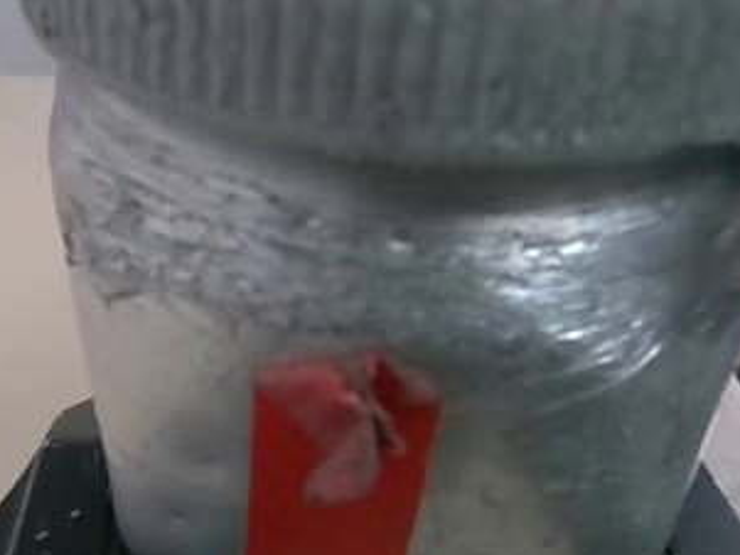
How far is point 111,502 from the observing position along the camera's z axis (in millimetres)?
70

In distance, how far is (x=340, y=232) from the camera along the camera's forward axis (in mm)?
53

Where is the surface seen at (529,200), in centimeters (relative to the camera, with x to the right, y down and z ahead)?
(0.8, -0.4, 5.4)

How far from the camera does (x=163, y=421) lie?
58mm

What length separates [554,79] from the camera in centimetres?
5.1

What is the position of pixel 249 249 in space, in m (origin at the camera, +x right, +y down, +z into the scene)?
(-0.007, -0.002, 0.054)

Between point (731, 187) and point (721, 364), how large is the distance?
0.036ft

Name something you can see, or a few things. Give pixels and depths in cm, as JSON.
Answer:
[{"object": "jar", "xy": [409, 502], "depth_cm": 5.7}]

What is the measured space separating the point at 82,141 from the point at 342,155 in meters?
0.016

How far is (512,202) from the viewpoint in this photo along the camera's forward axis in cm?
5.3

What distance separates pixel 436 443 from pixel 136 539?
0.080 feet

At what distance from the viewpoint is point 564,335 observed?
55 millimetres

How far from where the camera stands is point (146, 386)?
0.058m

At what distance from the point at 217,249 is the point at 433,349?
1.3 cm

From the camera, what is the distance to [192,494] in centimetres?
6.0
